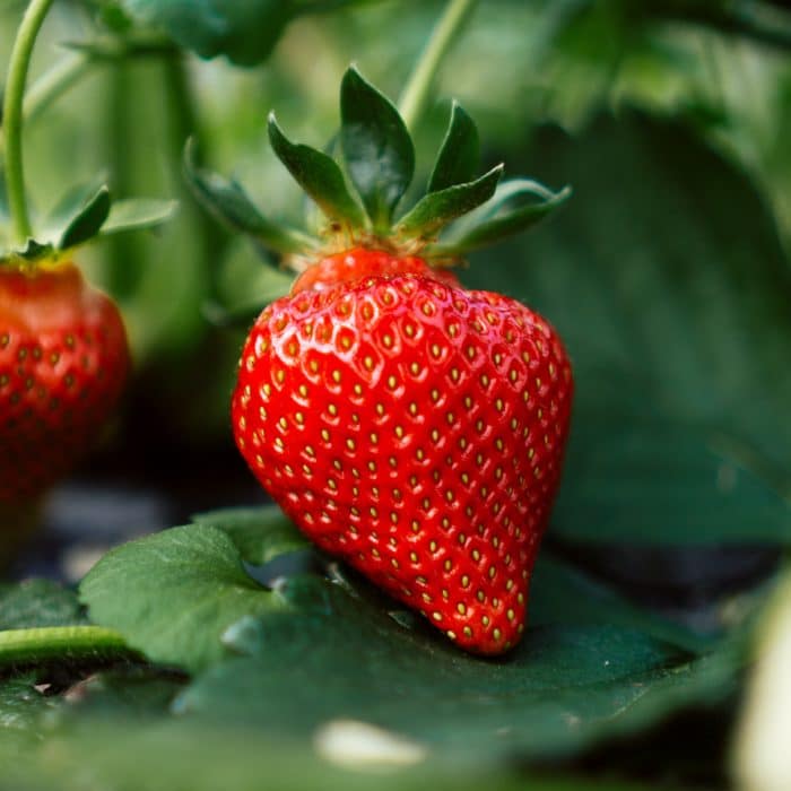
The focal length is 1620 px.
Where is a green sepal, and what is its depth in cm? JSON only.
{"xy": [374, 147], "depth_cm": 16.5}
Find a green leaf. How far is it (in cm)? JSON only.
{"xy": [384, 658], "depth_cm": 13.7}
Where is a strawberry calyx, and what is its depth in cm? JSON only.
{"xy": [381, 189], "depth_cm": 16.6}
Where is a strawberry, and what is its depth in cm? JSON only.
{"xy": [403, 376], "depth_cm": 15.3}
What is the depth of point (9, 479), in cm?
18.2
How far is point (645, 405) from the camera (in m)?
0.220
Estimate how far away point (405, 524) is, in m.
0.155
